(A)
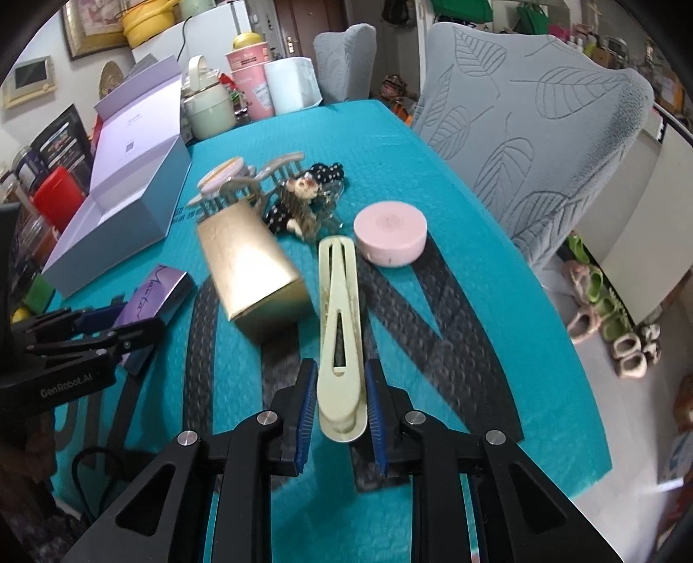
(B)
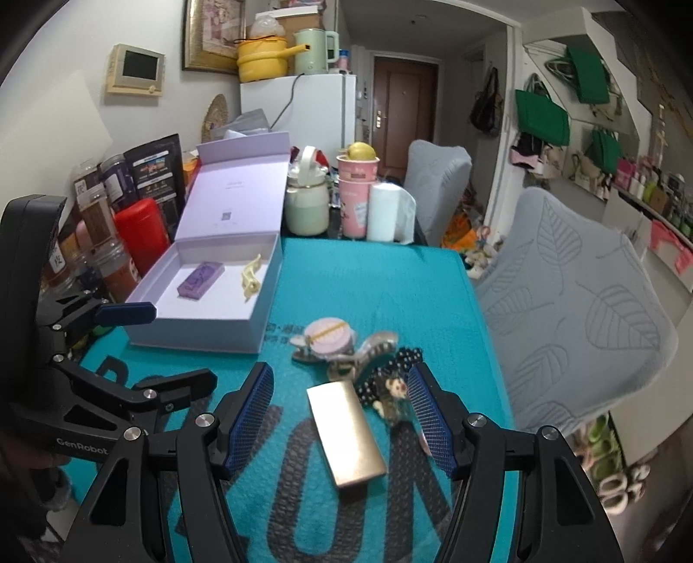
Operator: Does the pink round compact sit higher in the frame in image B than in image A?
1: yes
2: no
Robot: 2
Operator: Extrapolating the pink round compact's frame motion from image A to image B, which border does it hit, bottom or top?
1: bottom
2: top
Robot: 1
